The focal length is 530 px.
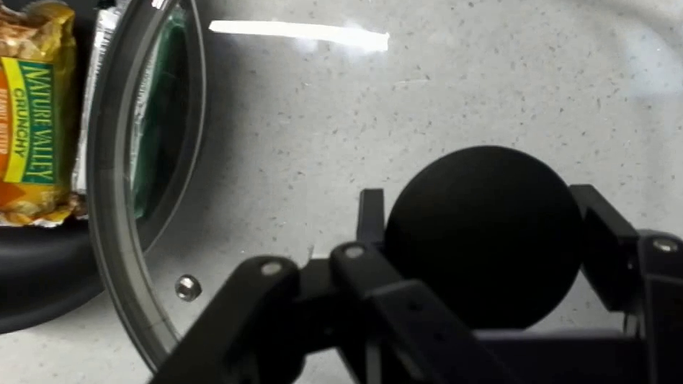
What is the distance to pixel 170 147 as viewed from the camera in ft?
0.848

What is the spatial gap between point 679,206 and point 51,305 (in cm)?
35.3

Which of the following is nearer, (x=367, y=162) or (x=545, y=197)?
(x=545, y=197)

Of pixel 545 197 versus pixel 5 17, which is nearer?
pixel 545 197

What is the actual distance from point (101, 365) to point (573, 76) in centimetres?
34.3

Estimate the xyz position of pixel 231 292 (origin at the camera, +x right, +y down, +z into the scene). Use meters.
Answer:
(-0.022, 0.020, 0.110)

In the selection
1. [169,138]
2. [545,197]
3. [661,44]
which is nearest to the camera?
[545,197]

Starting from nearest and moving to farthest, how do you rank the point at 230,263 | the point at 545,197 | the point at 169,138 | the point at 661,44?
the point at 545,197 → the point at 169,138 → the point at 661,44 → the point at 230,263

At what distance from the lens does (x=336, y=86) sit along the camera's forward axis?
0.979 feet

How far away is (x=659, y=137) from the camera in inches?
11.55

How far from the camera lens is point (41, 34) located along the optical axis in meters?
0.275

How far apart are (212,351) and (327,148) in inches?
8.73

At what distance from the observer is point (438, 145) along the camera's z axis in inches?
11.96

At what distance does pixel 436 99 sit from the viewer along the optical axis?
0.972 feet

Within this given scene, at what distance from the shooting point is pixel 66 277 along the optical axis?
309 mm

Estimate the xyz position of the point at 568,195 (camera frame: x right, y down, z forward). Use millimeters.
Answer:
(64, 1, 145)

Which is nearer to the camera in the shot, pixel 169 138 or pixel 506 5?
pixel 169 138

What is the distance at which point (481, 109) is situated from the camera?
29.6 cm

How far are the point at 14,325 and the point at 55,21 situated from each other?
15.6 cm

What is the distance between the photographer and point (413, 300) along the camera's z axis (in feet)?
0.314

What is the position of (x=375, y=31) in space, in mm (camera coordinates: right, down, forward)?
(19, -90, 288)

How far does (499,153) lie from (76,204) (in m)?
0.254

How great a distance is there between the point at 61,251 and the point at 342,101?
18.8 centimetres
